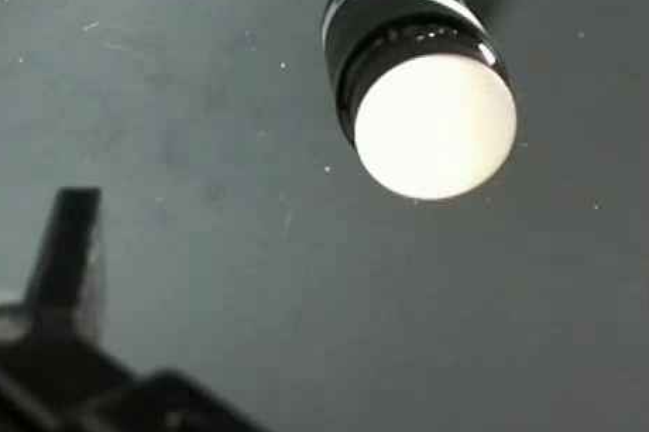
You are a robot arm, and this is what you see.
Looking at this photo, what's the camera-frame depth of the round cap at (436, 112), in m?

Around 0.356 meters.

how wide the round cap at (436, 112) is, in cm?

About 5.5 centimeters across.

